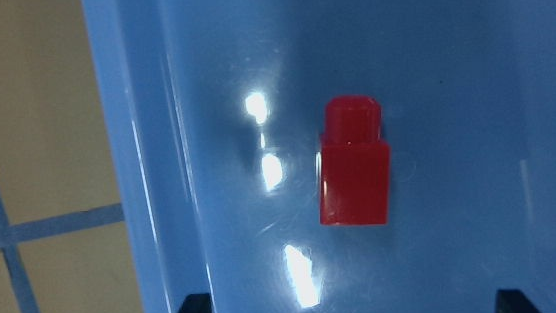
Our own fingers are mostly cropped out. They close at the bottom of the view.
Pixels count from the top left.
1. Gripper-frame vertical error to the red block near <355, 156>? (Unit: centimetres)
Up by 4.2 centimetres.
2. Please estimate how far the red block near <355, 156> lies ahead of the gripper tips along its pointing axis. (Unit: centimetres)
5.4 centimetres.
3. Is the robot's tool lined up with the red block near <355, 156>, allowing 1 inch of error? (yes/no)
No.
